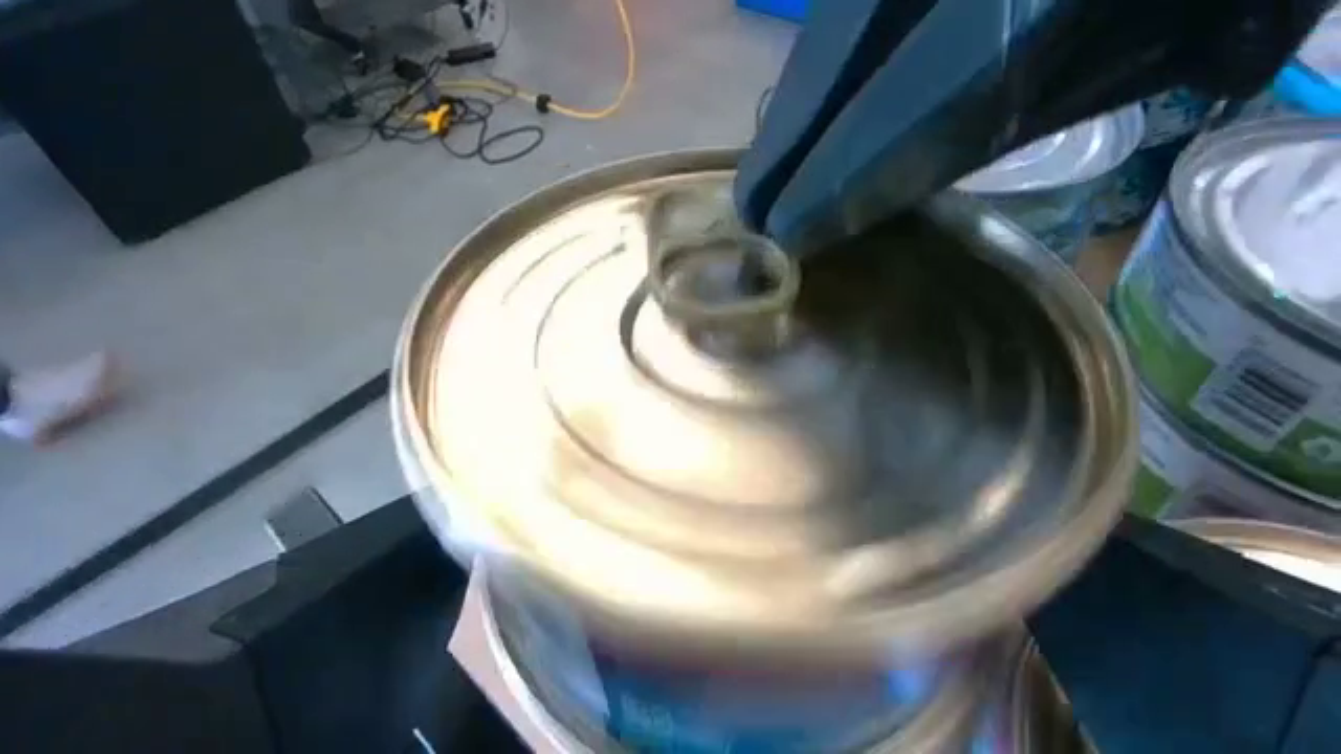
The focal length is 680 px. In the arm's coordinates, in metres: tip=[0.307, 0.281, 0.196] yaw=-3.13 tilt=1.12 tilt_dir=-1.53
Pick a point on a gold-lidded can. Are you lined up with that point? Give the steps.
Gold-lidded can: pixel (765, 419)
Where the gripper would land, going straight down: (739, 503)
Gap right in the picture ≈ 0.003 m
Gap up in the picture ≈ -0.006 m (measured in the arm's xy plane; from this camera angle, the point appears above the landing spot)
Picture right, in the arm's axes = (cos(yaw), sin(yaw)) = (cos(-3.13), sin(-3.13)) = (-1.000, -0.012)
Picture up, in the arm's axes = (-sin(yaw), cos(yaw)) = (0.012, -1.000)
Move = gap right × picture right + gap up × picture up = 0.003 × (-1.000, -0.012) + (-0.006) × (0.012, -1.000) = (-0.003, 0.006) m
New position = tip + move = (0.307, 0.281) + (-0.003, 0.006) = (0.304, 0.287) m
Distance to move = √((-0.003)² + 0.006²) = 0.007 m
Lined up (within 0.02 m)? 0.007 < 0.02, so yes
